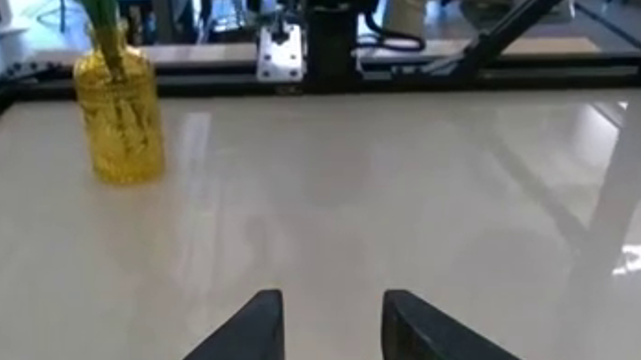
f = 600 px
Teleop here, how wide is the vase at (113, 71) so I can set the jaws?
6.0 cm

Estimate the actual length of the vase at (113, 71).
13.0 cm

